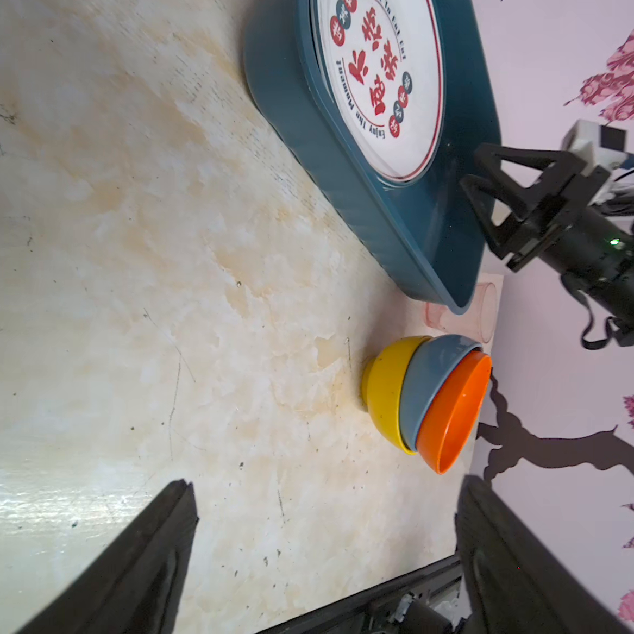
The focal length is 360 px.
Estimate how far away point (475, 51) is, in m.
0.385
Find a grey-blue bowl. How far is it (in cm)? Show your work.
Pixel: (438, 356)
Edge pixels: (400, 425), (456, 334)
Size in pixels = √((456 - 400)² + (425 - 334)²) = 107 px
Real size ≈ 9.4 cm
Distance from the camera = focal length · real size / size in pixels = 360 · 9.4 / 107 = 31.6 cm
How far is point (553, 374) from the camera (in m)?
0.760
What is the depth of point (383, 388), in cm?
34.3
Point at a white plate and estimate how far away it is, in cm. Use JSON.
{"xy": [380, 35], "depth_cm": 31.2}
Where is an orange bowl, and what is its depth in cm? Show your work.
Pixel: (438, 431)
Edge pixels: (428, 464), (483, 352)
Size in pixels = √((483 - 428)² + (464 - 352)²) = 125 px
Real size ≈ 10.4 cm
Distance from the camera = focal length · real size / size in pixels = 360 · 10.4 / 125 = 30.0 cm
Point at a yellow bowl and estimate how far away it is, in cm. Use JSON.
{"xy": [383, 372], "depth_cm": 34.9}
